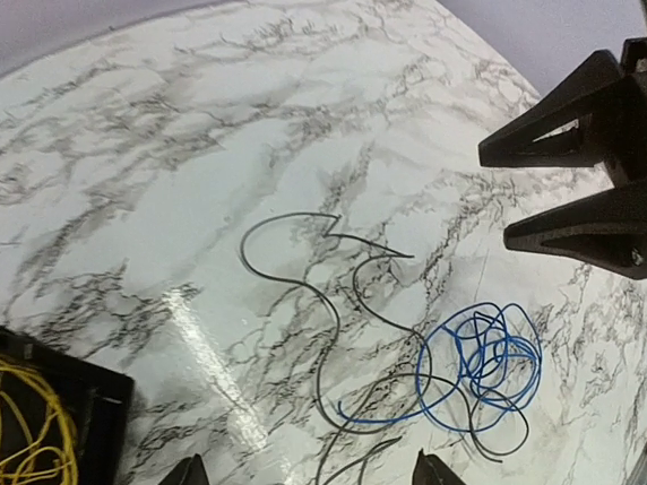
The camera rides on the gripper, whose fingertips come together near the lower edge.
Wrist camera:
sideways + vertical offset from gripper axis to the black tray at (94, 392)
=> left 4.2 in; down 1.3 in
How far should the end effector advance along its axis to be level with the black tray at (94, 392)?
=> 2.5 in
